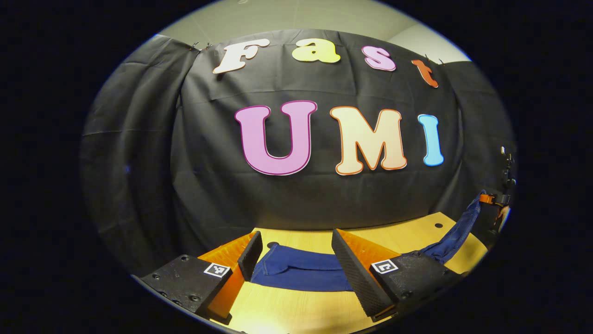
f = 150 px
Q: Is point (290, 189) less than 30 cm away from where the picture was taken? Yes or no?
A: no
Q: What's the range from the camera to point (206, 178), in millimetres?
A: Roughly 592 mm from the viewpoint.
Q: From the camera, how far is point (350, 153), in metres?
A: Somewhere near 0.515 m.
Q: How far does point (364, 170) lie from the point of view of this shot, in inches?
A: Looks like 20.7 in.
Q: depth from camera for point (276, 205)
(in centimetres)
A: Approximately 59.3 cm.
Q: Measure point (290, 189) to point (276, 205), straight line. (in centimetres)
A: approx 10.5 cm
